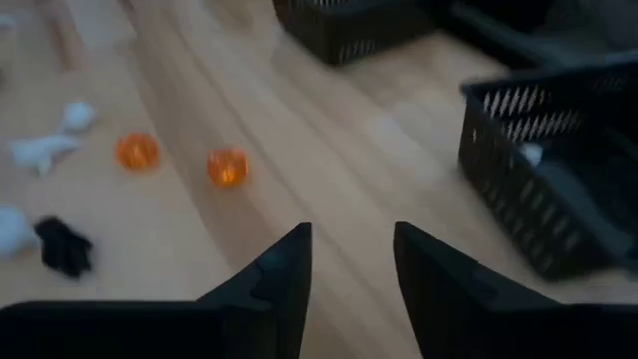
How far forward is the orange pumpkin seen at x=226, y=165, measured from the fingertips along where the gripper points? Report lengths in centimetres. About 8.3 cm along the axis.
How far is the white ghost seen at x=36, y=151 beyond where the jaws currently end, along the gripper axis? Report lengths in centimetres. Looks like 8.5 cm.
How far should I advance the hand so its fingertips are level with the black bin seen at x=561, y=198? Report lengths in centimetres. It's 2.7 cm.
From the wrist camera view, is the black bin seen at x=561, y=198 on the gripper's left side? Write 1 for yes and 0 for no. 0
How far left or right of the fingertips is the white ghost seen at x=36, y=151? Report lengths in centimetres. It comes to 17.8 cm left.
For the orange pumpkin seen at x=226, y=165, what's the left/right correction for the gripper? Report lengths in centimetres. 6.6 cm left to line up with the orange pumpkin seen at x=226, y=165.
